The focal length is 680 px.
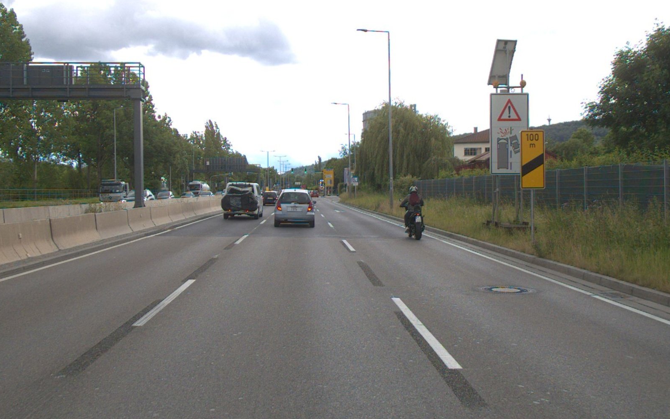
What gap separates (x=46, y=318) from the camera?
8.08 meters

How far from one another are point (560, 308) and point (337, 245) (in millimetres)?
10539

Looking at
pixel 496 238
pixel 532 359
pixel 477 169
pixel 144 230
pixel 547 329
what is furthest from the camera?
pixel 477 169

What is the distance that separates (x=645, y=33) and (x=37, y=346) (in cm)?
3337

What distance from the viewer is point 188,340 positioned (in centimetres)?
703

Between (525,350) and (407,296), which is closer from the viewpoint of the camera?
(525,350)

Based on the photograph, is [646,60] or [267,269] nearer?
[267,269]

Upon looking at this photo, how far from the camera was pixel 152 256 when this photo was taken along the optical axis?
15725 millimetres

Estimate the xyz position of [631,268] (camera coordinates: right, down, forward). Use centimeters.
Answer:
(511, 98, 1189)

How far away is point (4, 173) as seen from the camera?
73.3 meters

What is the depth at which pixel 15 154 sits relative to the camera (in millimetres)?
79013

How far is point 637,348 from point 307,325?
3484mm

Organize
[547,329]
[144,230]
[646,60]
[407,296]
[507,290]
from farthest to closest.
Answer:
[646,60], [144,230], [507,290], [407,296], [547,329]

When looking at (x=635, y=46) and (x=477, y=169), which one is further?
(x=477, y=169)

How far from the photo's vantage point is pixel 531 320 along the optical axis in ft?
27.5

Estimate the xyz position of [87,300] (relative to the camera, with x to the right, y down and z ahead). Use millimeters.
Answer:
(-3470, 1212, 9516)

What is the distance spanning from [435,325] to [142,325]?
3.39 meters

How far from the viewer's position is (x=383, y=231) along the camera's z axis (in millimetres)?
26604

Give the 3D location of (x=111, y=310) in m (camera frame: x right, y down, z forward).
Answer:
(-2.90, 1.25, 8.80)

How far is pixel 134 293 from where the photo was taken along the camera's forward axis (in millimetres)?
10125

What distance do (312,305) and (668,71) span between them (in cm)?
2812

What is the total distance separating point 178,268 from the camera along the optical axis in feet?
44.0

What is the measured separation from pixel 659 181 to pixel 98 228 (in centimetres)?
1537
